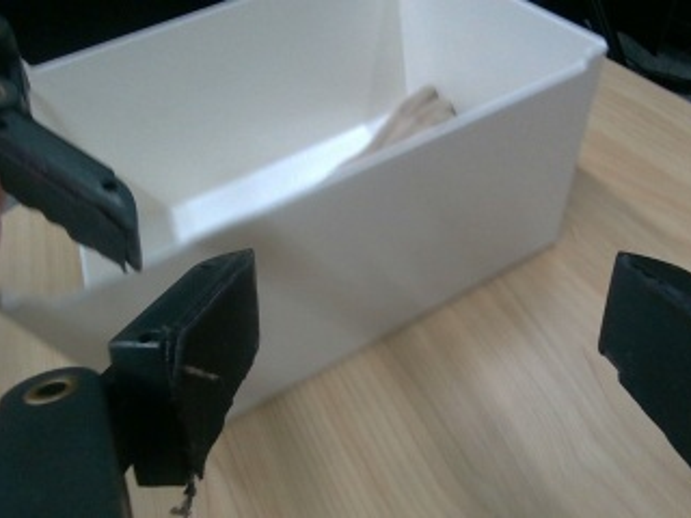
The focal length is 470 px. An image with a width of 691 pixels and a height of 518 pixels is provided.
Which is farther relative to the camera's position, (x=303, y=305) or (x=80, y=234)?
(x=303, y=305)

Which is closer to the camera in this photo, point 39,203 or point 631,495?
point 39,203

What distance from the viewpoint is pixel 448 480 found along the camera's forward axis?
247mm

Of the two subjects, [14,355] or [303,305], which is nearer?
[303,305]

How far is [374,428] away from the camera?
0.272 m

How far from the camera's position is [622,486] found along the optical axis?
22.8cm

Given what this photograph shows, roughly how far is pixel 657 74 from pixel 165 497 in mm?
1595

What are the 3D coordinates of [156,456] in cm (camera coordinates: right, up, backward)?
(-2.7, -2.8, -6.9)

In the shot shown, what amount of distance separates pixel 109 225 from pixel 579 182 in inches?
13.68

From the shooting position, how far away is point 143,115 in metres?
0.360

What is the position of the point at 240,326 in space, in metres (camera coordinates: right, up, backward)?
(-0.019, -0.012, -0.087)

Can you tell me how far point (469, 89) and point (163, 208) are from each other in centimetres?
26.9

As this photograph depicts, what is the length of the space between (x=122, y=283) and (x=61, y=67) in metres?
0.216

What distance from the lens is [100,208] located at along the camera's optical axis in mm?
111

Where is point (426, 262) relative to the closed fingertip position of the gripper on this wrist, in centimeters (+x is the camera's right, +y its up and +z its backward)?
(2.9, 0.5, -15.8)

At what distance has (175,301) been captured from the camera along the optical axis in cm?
7.5

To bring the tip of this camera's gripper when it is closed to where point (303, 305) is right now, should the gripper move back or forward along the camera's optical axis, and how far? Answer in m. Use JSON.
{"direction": "forward", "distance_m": 0.134}

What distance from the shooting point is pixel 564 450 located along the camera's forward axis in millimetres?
244

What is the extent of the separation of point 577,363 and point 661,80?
142.2 cm

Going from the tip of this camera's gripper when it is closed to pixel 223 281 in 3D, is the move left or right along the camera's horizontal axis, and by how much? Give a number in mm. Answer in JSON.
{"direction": "left", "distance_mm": 39}

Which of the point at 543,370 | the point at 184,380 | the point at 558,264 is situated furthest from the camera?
the point at 558,264

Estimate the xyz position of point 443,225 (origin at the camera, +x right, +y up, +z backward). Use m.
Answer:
(0.054, 0.018, -0.253)

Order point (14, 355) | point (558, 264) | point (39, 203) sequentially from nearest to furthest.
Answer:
point (39, 203), point (558, 264), point (14, 355)

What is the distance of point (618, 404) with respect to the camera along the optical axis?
25.2 centimetres

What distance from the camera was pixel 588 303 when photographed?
0.294 m

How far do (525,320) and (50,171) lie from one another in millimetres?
266

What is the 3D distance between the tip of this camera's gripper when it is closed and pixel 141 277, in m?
0.122
